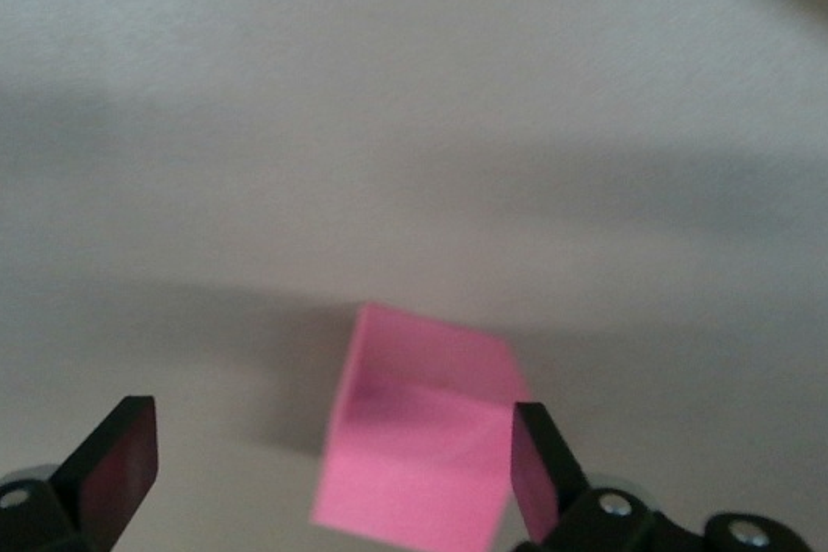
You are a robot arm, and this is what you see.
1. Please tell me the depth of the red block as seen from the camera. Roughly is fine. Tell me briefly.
Roughly 19 cm from the viewpoint.
